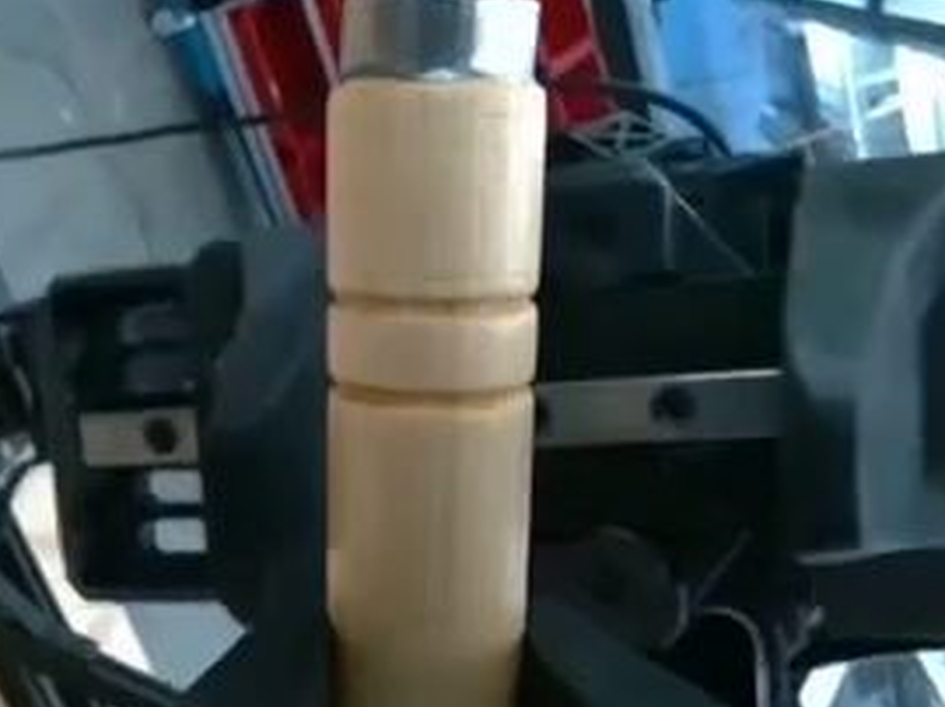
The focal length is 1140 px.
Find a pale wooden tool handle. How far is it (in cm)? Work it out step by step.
Location: (432, 141)
Opposite edges: (330, 581), (523, 581)
Apparent span = 523 - 330 = 193 px
True span ≈ 1.6 cm
Distance = focal length · true span / apparent span = 1140 · 1.6 / 193 = 9.5 cm
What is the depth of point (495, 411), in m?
0.093
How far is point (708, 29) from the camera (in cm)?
462.2
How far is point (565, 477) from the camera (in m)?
0.172
